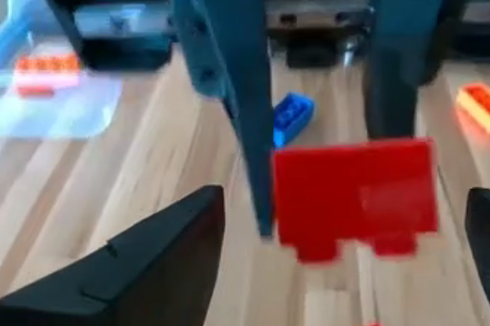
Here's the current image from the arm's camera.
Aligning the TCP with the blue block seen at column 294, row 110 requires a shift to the left.
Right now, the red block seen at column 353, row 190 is 1.5 centimeters from the gripper tips.
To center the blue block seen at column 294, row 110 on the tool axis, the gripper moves 3.0 centimeters to the left and 9.9 centimeters down.
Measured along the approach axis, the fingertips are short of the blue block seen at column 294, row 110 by 38.5 centimeters.
